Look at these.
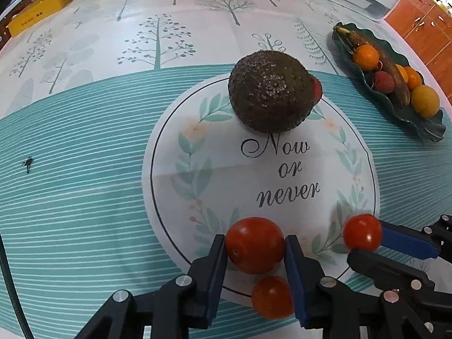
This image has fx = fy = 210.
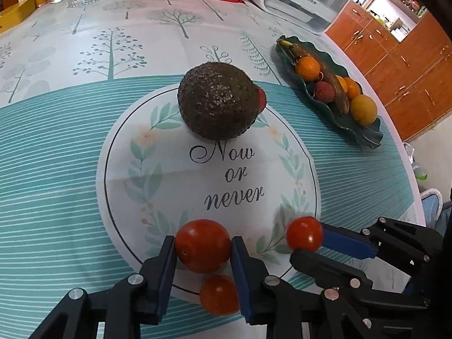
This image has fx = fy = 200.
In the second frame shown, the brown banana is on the right.
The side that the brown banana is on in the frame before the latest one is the right.
